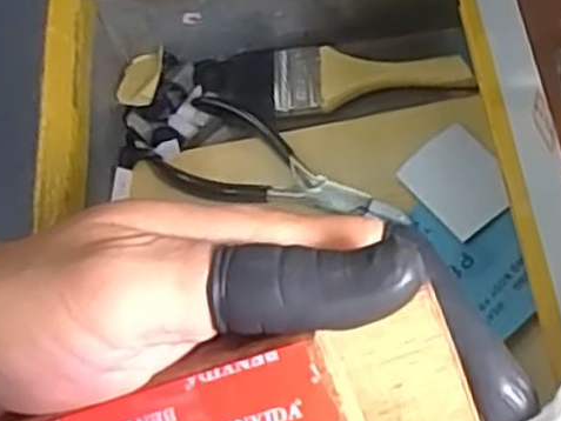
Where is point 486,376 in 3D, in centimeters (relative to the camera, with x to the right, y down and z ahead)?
(4.9, 4.0, 20.6)

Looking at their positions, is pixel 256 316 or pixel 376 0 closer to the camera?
pixel 256 316

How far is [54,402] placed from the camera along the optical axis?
0.201 metres

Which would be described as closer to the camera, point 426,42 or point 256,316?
point 256,316

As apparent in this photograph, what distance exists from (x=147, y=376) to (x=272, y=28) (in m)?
0.351

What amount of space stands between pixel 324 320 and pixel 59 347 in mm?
60

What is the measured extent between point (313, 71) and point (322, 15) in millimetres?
34

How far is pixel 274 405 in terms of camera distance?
19.6 cm

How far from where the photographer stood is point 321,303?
0.193 m

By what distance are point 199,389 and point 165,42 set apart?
35.8cm

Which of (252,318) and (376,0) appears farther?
(376,0)

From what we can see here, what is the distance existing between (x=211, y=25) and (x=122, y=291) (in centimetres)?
34.7

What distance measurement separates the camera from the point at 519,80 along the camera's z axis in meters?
0.504

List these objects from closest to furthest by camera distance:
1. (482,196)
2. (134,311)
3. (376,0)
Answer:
1. (134,311)
2. (482,196)
3. (376,0)

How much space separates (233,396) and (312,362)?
0.069ft

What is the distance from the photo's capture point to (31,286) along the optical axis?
0.194m

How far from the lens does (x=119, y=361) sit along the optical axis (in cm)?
19.4

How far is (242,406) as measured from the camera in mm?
197

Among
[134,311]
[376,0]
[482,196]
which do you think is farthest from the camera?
[376,0]

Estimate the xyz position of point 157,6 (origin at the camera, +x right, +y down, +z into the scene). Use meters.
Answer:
(-0.073, -0.121, 0.493)

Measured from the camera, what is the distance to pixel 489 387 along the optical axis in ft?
0.673

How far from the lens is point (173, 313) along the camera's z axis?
192 mm

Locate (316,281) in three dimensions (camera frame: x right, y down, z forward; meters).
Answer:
(0.008, 0.016, 0.192)
